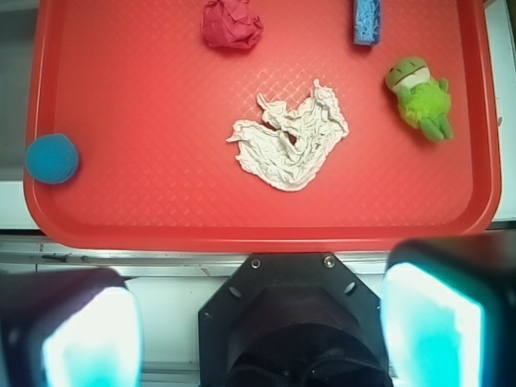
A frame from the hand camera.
Jaw opening for the blue ball at 53,160? (in cm) A rough figure will do. -> 4
So how far away from us is the blue ball at 53,160 in this picture? (in cm) A rough figure will do. -> 25
